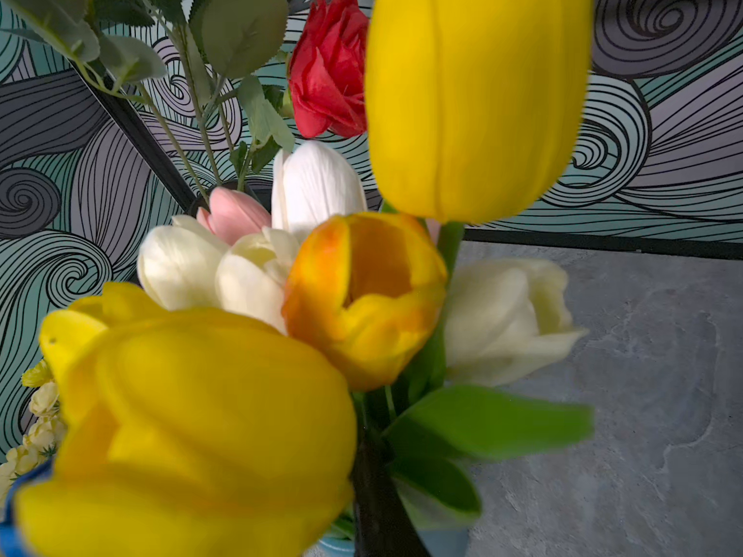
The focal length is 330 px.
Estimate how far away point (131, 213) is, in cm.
63.9
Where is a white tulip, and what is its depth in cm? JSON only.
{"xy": [317, 184], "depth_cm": 10.5}
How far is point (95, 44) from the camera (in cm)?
14.0
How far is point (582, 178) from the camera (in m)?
0.412
